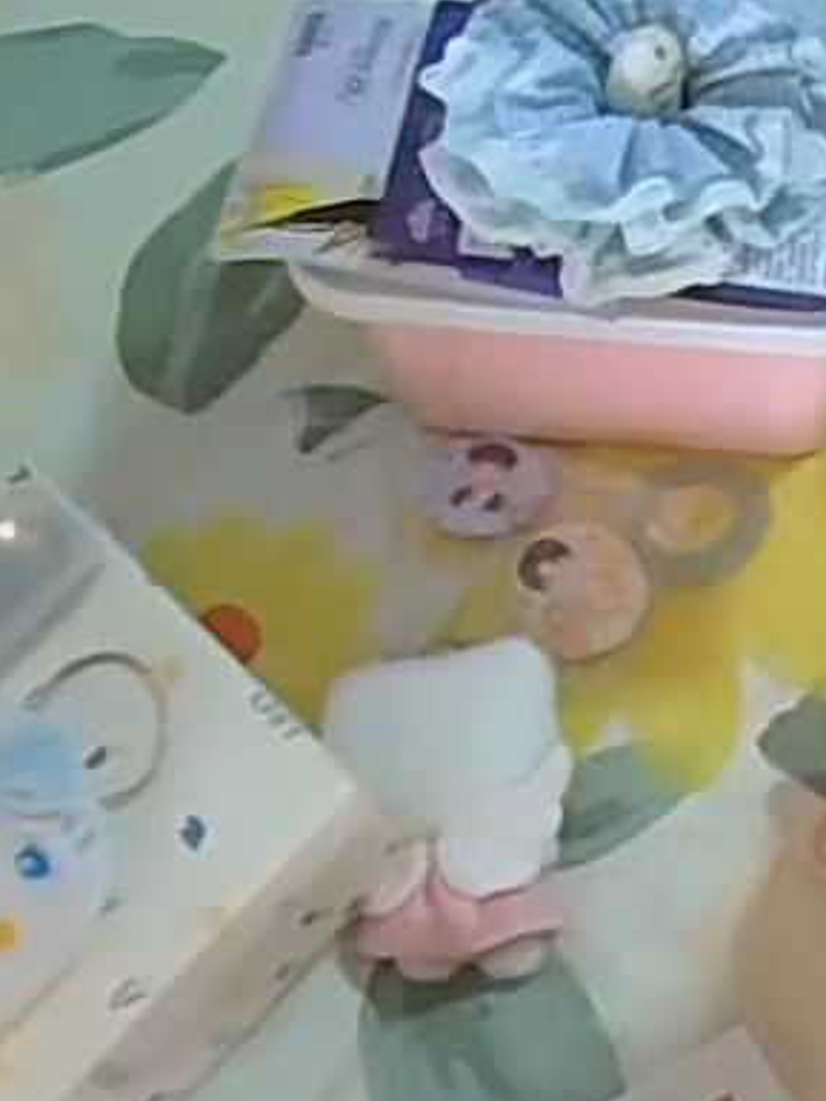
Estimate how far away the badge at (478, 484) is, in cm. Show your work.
Opposite edges: (420, 488), (553, 488)
Physical span ≈ 5.8 cm
Span in pixels = 553 - 420 = 133 px
Focal length ≈ 1720 px
Depth = focal length × physical span / span in pixels = 1720 × 5.8 / 133 = 75.0 cm
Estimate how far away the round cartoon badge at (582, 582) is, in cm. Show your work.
Opposite edges: (581, 520), (581, 664)
Physical span ≈ 6.0 cm
Span in pixels = 664 - 520 = 144 px
Depth = focal length × physical span / span in pixels = 1720 × 6.0 / 144 = 71.7 cm
